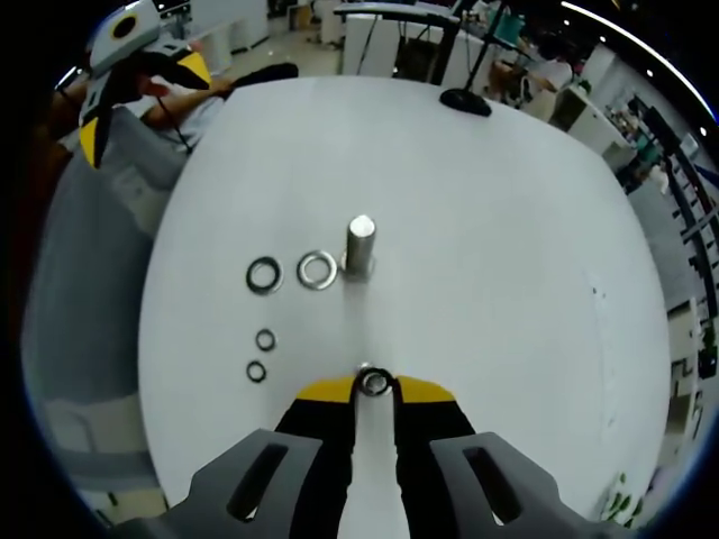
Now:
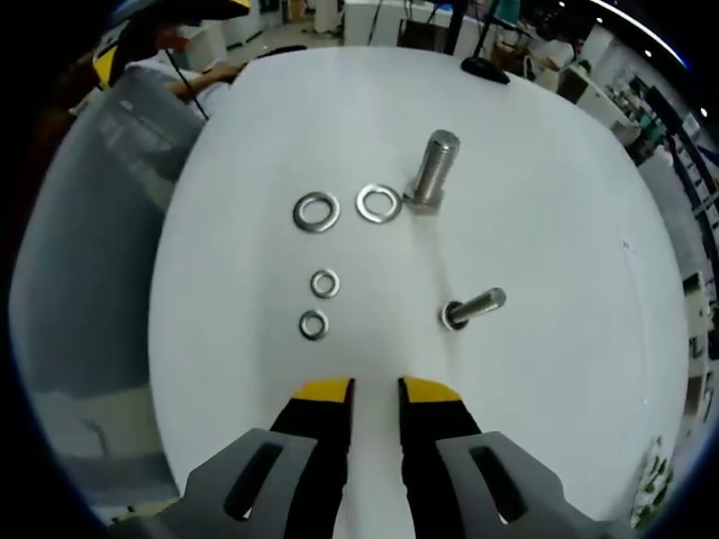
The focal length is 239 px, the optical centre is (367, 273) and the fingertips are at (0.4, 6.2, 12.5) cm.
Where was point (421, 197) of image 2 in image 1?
[351, 269]
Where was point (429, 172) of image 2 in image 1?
[353, 253]
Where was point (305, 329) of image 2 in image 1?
[251, 374]
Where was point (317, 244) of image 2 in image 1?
[263, 305]
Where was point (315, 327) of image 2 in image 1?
[259, 373]
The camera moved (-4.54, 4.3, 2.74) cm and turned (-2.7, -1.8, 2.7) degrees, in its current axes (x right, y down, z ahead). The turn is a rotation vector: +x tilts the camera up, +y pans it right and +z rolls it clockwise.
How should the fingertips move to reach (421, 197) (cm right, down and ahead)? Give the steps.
Match in image 1: (351, 269)
Lens distortion: small
Without the rotation = (351, 269) rotated by (2.7, 1.8, -2.7) degrees = (358, 258)
Parallax in x = 358 - 421 = -63 px
Pixels from centre = 358 - 367 = -9 px
Depth = (focal length * move right - pixels from centre * move ahead) / parallax = (239 * (-4.54) - (-9) * 2.74) / (-63) = (-1085.06 - (-24.66)) / (-63) = -1060.4 / (-63) = 16.8 cm
Right of the camera ~ 4.1 cm
Down from the camera ~ -5.7 cm
Offset = (right, down, depth) - fingertips = (4.1, -5.7, 16.8) - (0.4, 6.2, 12.5) = (3.7, -11.9, 4.3) cm
Is that point where the fingertips would close? no
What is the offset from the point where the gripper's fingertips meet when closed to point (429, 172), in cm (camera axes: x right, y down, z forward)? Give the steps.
Match in image 1: (353, 253)
Lens distortion: too large to triangulate
Depth by eye ~ 14.2 cm
Right of the camera ~ 4.0 cm
Down from the camera ~ -6.6 cm
Offset = (right, down, depth) - fingertips = (4.0, -6.6, 14.2) - (0.4, 6.2, 12.5) = (3.6, -12.8, 1.7) cm
Is that point where the fingertips would close? no
